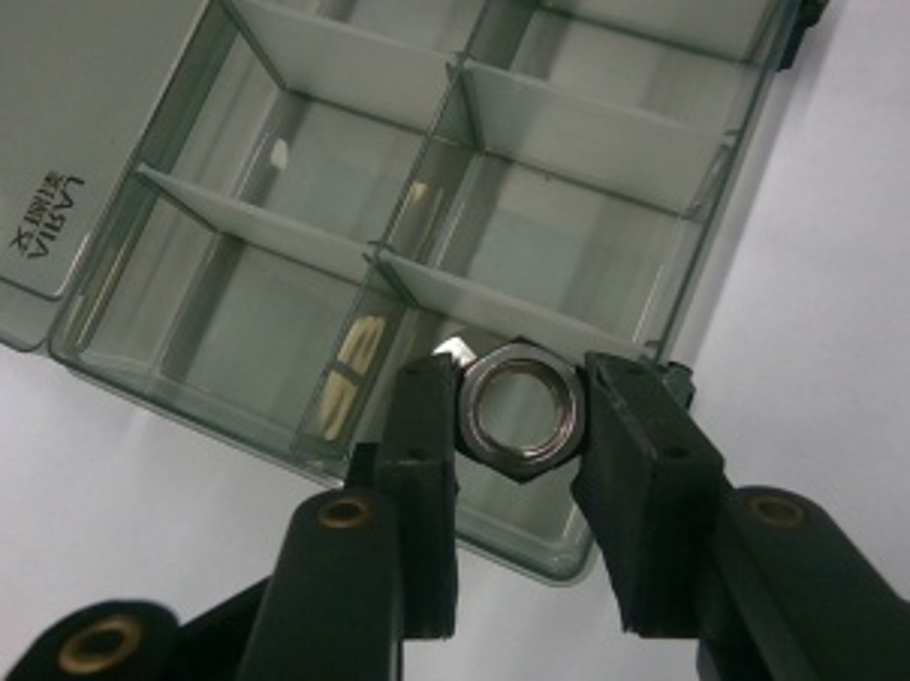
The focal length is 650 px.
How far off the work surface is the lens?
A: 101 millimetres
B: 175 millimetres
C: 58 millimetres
B
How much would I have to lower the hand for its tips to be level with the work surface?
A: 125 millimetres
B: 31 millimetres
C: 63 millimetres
C
